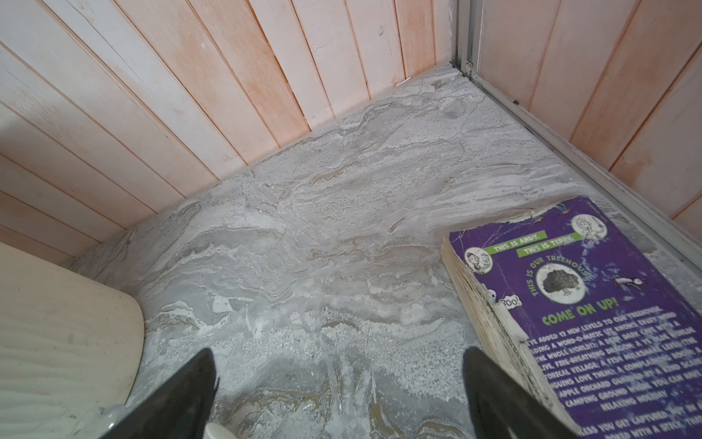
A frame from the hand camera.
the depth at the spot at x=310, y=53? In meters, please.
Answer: About 0.382 m
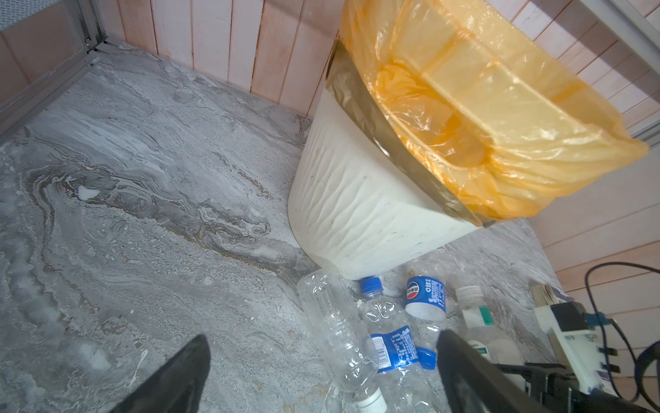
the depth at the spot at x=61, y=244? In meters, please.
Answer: About 0.253 m
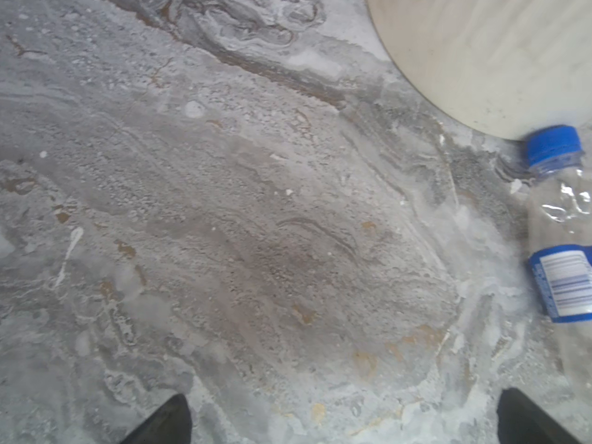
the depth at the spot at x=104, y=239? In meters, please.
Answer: About 0.177 m
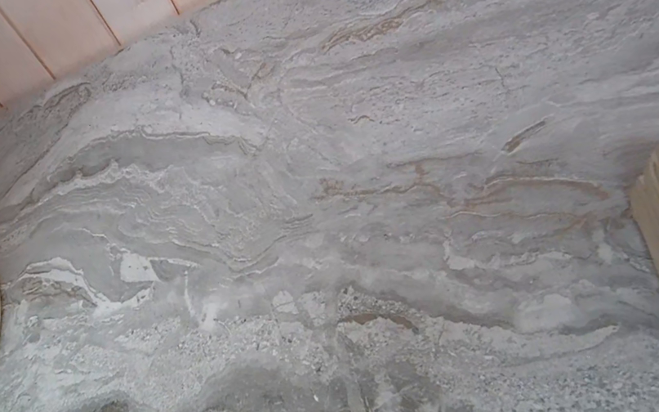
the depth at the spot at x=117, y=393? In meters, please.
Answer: About 0.302 m
